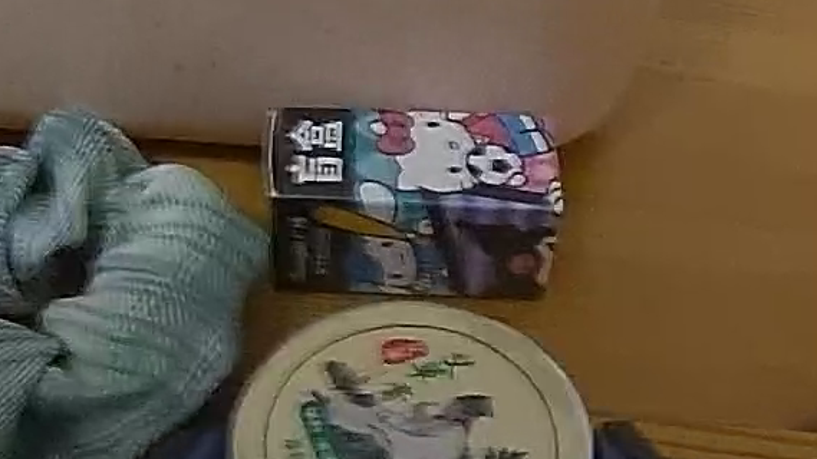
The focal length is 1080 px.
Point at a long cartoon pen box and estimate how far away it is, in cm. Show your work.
Pixel: (384, 202)
Endpoints: (269, 199), (561, 206)
Size in pixels = sqrt((561 - 269)^2 + (206 - 199)^2) = 292 px
True size: about 5.1 cm
Depth = focal length * true size / size in pixels = 1080 * 5.1 / 292 = 18.9 cm
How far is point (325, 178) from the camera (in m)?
0.188
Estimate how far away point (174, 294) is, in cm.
16.8
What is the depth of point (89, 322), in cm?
16.2
